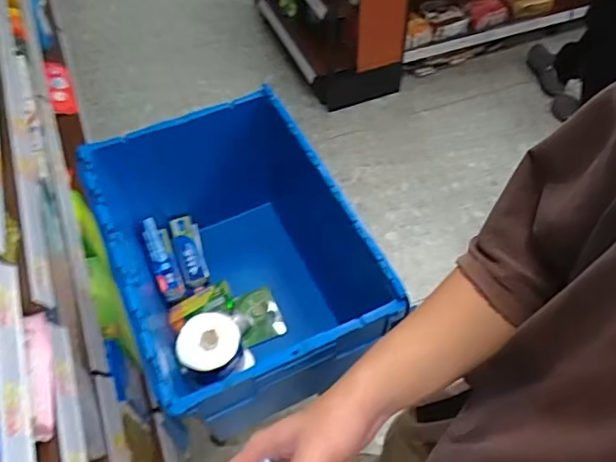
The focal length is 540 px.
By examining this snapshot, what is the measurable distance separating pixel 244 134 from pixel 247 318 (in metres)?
0.426

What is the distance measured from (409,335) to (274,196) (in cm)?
96.5

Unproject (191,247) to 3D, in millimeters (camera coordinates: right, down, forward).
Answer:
(-286, 40, 1345)

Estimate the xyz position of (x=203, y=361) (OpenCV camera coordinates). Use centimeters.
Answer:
(-19.1, 23.9, 100.2)

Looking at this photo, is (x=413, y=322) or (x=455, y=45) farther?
(x=455, y=45)

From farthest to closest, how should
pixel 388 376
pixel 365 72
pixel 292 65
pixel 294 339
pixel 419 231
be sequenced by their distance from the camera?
pixel 292 65 → pixel 365 72 → pixel 419 231 → pixel 294 339 → pixel 388 376

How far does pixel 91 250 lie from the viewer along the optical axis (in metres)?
1.553

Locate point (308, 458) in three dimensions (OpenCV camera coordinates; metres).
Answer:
(0.000, 0.154, 0.369)

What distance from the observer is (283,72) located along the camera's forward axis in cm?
283.6

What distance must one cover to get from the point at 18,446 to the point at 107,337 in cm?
72.5

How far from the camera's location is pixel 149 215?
1338mm

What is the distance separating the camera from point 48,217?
4.392 ft

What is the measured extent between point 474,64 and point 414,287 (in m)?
1.374

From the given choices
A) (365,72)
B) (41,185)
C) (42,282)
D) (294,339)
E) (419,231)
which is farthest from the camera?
(365,72)

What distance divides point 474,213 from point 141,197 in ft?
4.624

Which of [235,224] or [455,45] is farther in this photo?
[455,45]

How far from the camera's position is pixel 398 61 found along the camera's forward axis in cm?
253.6

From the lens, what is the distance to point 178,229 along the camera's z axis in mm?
1395

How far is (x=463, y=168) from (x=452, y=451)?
77.59 inches

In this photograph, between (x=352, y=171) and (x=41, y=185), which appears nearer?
(x=41, y=185)

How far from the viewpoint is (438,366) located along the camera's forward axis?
0.449 m

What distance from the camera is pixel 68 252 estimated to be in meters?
1.387

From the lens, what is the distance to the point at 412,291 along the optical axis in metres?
1.977
